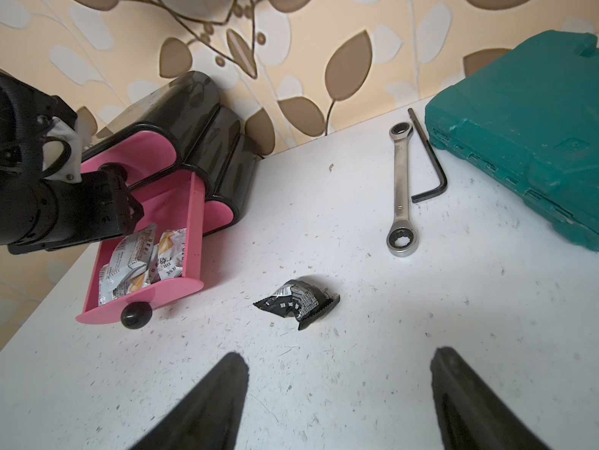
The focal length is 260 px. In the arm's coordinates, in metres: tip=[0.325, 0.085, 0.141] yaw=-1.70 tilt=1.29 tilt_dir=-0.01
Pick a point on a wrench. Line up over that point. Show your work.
Wrench: pixel (403, 237)
Spot straight below the gripper: (410, 434)
Offset right in the picture ≈ 0.027 m, ignoring height (the point only appears left of the landing spot because of the viewpoint)
Offset up in the picture ≈ 0.163 m
Picture right, in the arm's axes = (cos(yaw), sin(yaw)) = (cos(-1.70), sin(-1.70)) = (-0.129, -0.992)
Picture up, in the arm's axes = (-sin(yaw), cos(yaw)) = (0.992, -0.129)
Move = offset right × picture right + offset up × picture up = 0.027 × (-0.129, -0.992) + 0.163 × (0.992, -0.129) = (0.158, -0.048) m
Target = tip + move = (0.325, 0.085) + (0.158, -0.048) = (0.483, 0.037) m
Length of the move = √(0.158² + (-0.048)²) = 0.165 m
Lined up to begin with (within 0.02 m)? 0.165 ≥ 0.02, so no
